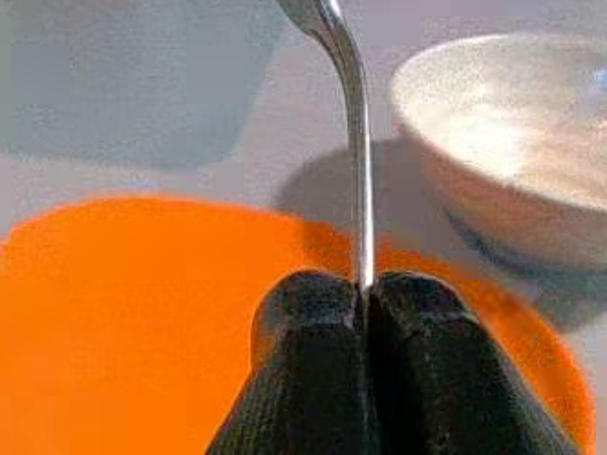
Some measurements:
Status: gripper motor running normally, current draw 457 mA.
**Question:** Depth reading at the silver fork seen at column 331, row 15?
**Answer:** 0.113 m

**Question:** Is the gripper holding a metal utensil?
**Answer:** Yes, it is.

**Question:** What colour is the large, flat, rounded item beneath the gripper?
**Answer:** The large, flat, rounded item is orange.

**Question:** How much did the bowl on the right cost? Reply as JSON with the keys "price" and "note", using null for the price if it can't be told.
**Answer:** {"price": null, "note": "The price can't be told from the photo."}

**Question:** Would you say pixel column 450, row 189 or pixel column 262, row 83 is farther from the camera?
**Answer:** pixel column 262, row 83

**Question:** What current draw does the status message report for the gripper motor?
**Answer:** 457 mA

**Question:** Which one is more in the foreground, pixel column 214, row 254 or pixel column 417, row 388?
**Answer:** pixel column 417, row 388

